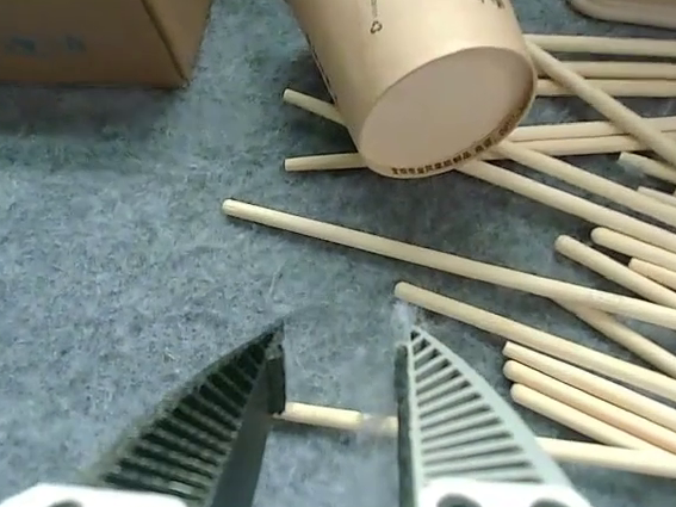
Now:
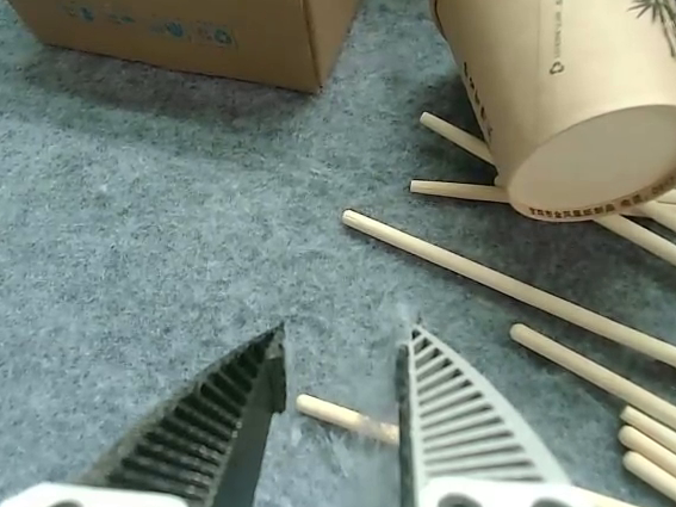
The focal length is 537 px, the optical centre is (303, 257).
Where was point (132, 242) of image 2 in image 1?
[17, 269]
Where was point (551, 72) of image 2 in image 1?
[372, 31]
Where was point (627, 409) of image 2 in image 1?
[508, 345]
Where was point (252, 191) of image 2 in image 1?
[132, 196]
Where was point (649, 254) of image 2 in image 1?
[515, 193]
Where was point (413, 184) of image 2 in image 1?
[286, 163]
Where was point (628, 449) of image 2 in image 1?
[514, 382]
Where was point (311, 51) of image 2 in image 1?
[164, 46]
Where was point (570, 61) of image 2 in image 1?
[387, 18]
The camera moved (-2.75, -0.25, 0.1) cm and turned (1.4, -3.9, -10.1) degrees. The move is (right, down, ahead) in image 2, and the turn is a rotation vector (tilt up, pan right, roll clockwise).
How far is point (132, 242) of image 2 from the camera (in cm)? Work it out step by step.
Match in image 1: (17, 269)
Lens distortion: small
Without the rotation = (17, 269) rotated by (-1.4, 3.9, 10.1) degrees = (63, 236)
Shift in x = 63 - 132 = -69 px
Pixels from centre = 63 - 303 = -240 px
Depth = (focal length * move right - pixels from centre * move ahead) / shift = (537 * (-2.75) - (-240) * 0.1) / (-69) = (-1476.75 - (-24)) / (-69) = -1452.75 / (-69) = 21.1 cm
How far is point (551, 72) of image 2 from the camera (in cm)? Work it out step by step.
Match in image 1: (372, 31)
Lens distortion: small
Without the rotation = (372, 31) rotated by (-1.4, 3.9, 10.1) degrees = (446, 62)
Shift in x = 446 - 551 = -105 px
Pixels from centre = 446 - 303 = 143 px
Depth = (focal length * move right - pixels from centre * move ahead) / shift = (537 * (-2.75) - 143 * 0.1) / (-105) = (-1476.75 - 14.3) / (-105) = -1491.05 / (-105) = 14.2 cm
